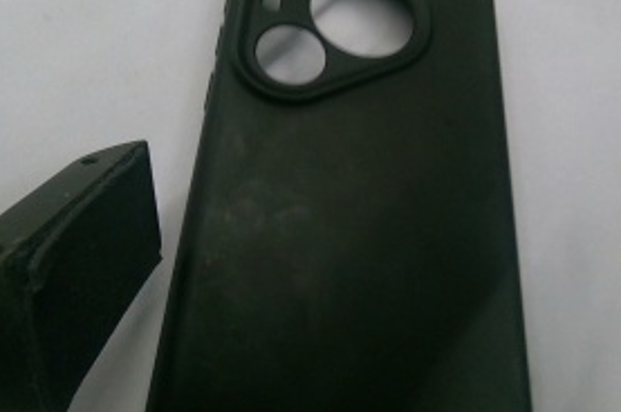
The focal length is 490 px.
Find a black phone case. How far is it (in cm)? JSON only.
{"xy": [346, 310], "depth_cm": 10.1}
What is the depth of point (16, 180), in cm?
10.8
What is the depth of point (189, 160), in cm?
11.8
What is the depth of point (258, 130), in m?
0.113
